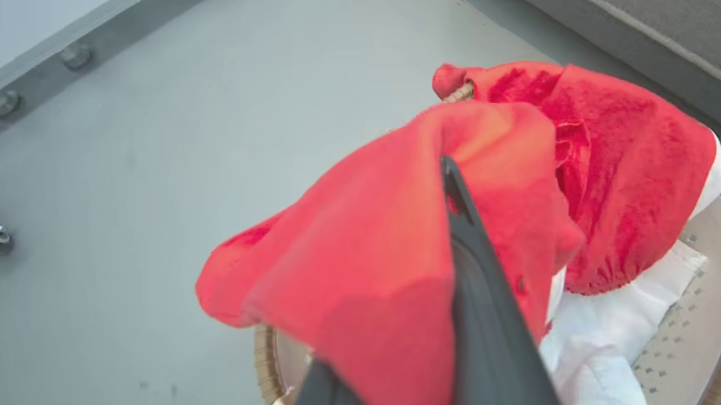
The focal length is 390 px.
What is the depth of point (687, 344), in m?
0.225
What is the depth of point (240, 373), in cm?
32.8
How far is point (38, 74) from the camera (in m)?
0.447
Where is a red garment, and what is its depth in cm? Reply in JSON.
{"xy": [634, 148], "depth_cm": 24.2}
